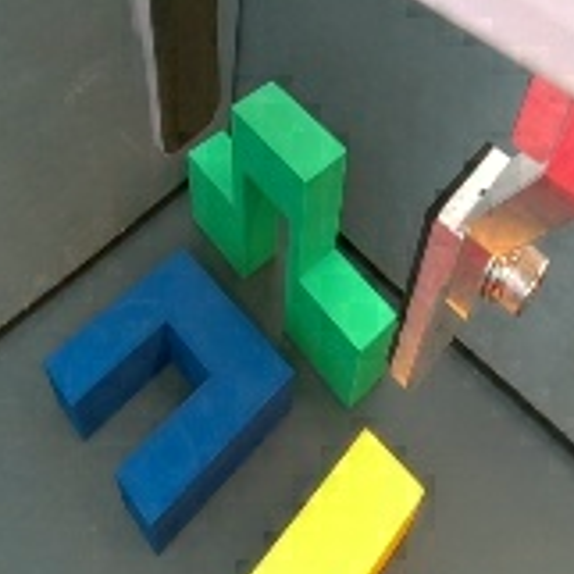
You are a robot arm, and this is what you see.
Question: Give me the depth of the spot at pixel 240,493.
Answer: 0.302 meters

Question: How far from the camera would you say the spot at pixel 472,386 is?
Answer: 0.347 meters

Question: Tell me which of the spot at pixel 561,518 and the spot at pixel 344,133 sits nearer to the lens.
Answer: The spot at pixel 561,518

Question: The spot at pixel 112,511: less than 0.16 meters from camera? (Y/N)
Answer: N

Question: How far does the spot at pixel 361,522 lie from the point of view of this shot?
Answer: 0.260 meters

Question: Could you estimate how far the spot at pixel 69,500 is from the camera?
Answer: 0.293 meters

